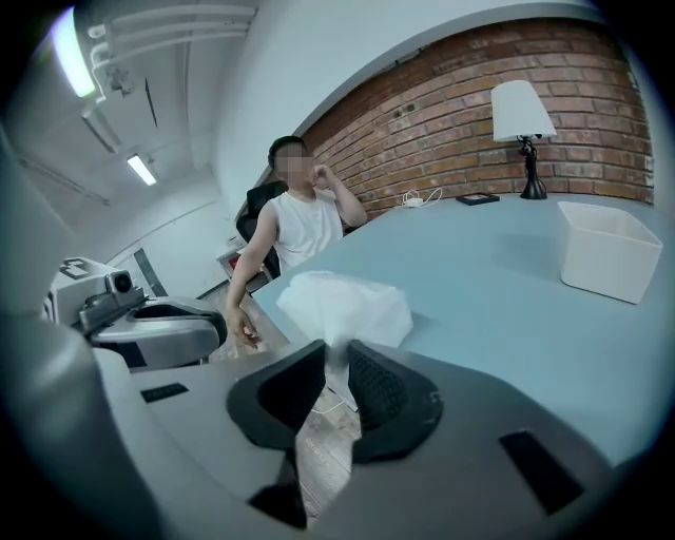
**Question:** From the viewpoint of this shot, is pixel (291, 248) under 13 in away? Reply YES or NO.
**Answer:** NO

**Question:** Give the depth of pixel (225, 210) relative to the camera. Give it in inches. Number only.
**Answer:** 135

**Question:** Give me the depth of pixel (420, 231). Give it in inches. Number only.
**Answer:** 15

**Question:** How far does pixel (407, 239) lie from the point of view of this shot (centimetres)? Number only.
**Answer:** 36

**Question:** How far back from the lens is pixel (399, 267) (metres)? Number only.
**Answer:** 0.27

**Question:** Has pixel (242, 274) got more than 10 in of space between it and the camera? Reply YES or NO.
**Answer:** YES

